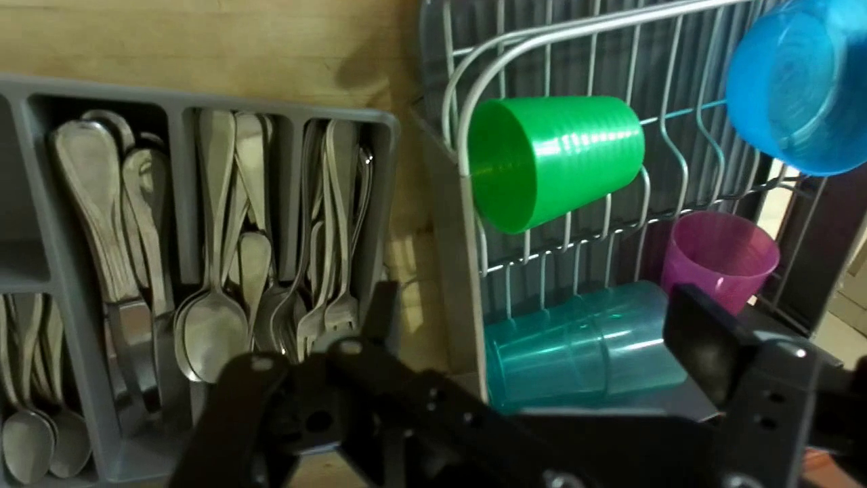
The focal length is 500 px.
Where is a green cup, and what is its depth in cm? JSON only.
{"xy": [558, 159], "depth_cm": 25.1}
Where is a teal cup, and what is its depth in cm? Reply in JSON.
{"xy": [585, 348], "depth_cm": 38.4}
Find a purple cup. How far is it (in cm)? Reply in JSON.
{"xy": [721, 255], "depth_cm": 41.4}
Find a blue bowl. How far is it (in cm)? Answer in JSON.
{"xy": [799, 87], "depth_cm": 35.9}
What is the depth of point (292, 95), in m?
0.311
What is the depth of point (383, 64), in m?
0.318
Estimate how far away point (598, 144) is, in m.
0.265
